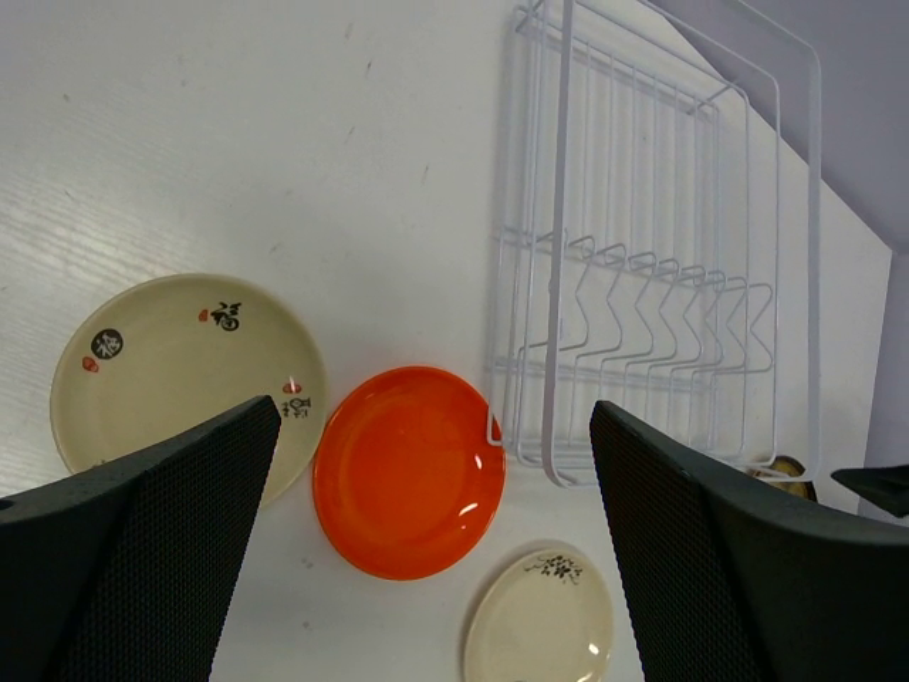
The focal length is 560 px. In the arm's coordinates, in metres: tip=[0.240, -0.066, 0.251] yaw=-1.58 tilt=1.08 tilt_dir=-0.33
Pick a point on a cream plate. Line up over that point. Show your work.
Cream plate: pixel (175, 351)
Going straight down, the gripper lands at: (256, 407)
Gap right in the image ≈ -0.049 m
Gap up in the image ≈ 0.033 m
Image right, in the arm's axes = (cos(yaw), sin(yaw)) = (cos(-1.58), sin(-1.58)) = (-0.009, -1.000)
Image up, in the arm's axes = (-sin(yaw), cos(yaw)) = (1.000, -0.009)
Move = gap right × image right + gap up × image up = -0.049 × (-0.009, -1.000) + 0.033 × (1.000, -0.009) = (0.033, 0.049) m
Target = tip + move = (0.240, -0.066) + (0.033, 0.049) = (0.273, -0.017) m
Distance to move = √(0.033² + 0.049²) = 0.059 m
Lined up before the move (within 0.02 m)? 0.059 ≥ 0.02, so no
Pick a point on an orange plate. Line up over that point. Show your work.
Orange plate: pixel (408, 475)
Going straight down, the gripper lands at: (256, 407)
Gap right in the image ≈ 0.106 m
Gap up in the image ≈ -0.048 m
Image right, in the arm's axes = (cos(yaw), sin(yaw)) = (cos(-1.58), sin(-1.58)) = (-0.009, -1.000)
Image up, in the arm's axes = (-sin(yaw), cos(yaw)) = (1.000, -0.009)
Move = gap right × image right + gap up × image up = 0.106 × (-0.009, -1.000) + (-0.048) × (1.000, -0.009) = (-0.049, -0.106) m
Target = tip + move = (0.240, -0.066) + (-0.049, -0.106) = (0.191, -0.172) m
Distance to move = √((-0.049)² + (-0.106)²) = 0.117 m
Lined up before the move (within 0.02 m)? 0.117 ≥ 0.02, so no
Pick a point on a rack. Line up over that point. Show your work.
Rack: pixel (645, 297)
Going straight down, the gripper lands at: (256, 407)
Gap right in the image ≈ 0.351 m
Gap up in the image ≈ 0.107 m
Image right, in the arm's axes = (cos(yaw), sin(yaw)) = (cos(-1.58), sin(-1.58)) = (-0.009, -1.000)
Image up, in the arm's axes = (-sin(yaw), cos(yaw)) = (1.000, -0.009)
Move = gap right × image right + gap up × image up = 0.351 × (-0.009, -1.000) + 0.107 × (1.000, -0.009) = (0.104, -0.352) m
Target = tip + move = (0.240, -0.066) + (0.104, -0.352) = (0.344, -0.418) m
Distance to move = √(0.104² + (-0.352)²) = 0.367 m
Lined up before the move (within 0.02 m)? 0.367 ≥ 0.02, so no
